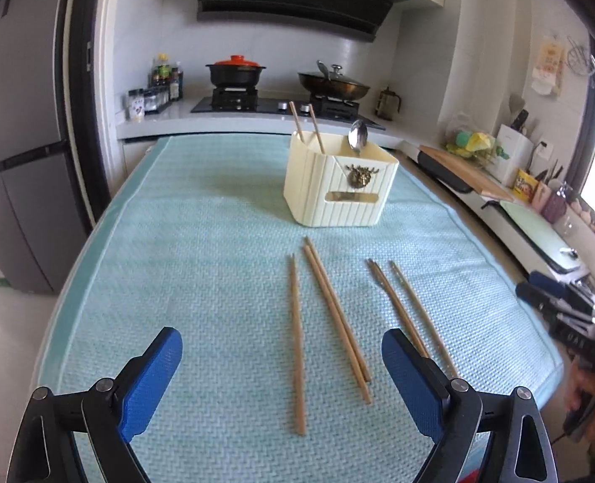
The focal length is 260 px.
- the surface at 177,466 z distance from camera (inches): 5.2
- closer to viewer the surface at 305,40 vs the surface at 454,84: surface at 454,84
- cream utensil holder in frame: 1
